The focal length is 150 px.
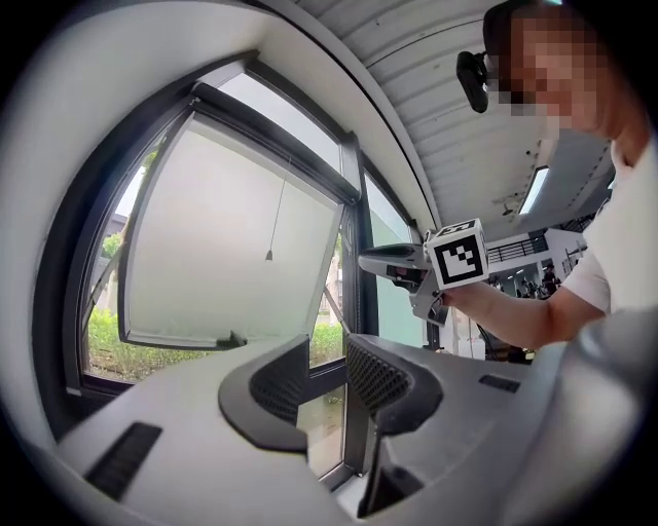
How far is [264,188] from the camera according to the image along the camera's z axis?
56.5 cm

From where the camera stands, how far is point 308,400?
360 mm

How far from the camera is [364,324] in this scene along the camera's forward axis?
61.9cm

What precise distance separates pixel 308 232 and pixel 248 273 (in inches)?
13.34

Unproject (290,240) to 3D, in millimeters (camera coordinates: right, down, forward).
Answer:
(-165, -88, 677)

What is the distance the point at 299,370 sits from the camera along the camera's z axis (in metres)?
0.093

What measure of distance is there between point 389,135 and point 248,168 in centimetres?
118.4

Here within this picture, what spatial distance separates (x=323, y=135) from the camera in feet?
3.115

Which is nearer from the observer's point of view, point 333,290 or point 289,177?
point 289,177

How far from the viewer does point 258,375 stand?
59mm

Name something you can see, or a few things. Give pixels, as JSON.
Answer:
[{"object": "cord", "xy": [276, 221]}]

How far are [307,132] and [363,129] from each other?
0.492m

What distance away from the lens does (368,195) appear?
4.133 feet

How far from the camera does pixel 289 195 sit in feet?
2.116

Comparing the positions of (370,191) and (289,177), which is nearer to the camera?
(289,177)

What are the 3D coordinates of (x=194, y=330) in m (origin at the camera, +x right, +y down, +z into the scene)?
(-0.476, 0.252, 0.429)

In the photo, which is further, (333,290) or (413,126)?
(413,126)

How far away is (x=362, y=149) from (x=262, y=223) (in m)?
1.175
